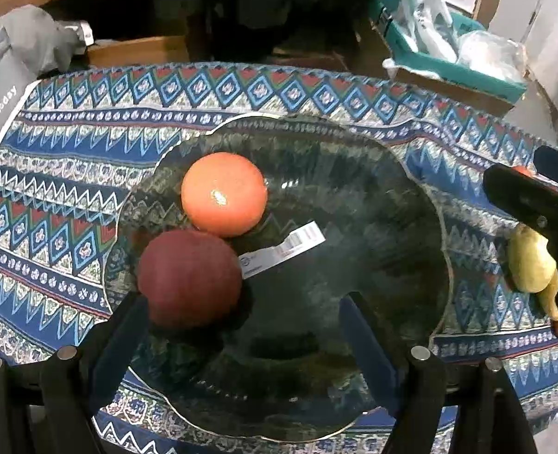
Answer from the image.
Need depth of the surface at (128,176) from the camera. Maybe 26.1 centimetres.
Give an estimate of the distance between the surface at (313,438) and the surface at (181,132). I'd say 29.3 centimetres.
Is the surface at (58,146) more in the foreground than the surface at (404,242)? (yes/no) No.
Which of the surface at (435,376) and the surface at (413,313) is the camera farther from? The surface at (413,313), I'd say.
